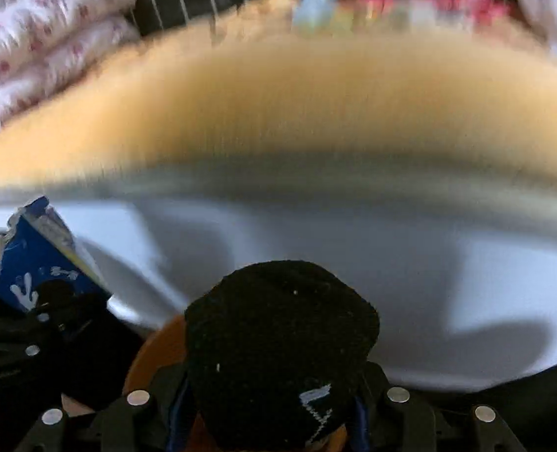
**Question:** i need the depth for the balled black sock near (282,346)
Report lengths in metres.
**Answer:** approx. 0.079 metres

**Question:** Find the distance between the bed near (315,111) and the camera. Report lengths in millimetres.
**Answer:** approx. 128 millimetres

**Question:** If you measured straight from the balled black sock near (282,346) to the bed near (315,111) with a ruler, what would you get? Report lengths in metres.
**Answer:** approx. 0.099 metres

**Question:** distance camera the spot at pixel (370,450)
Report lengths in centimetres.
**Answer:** approx. 5.7 centimetres

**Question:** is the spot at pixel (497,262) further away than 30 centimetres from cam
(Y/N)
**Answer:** N

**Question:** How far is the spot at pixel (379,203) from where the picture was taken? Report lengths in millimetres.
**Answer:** approx. 164 millimetres

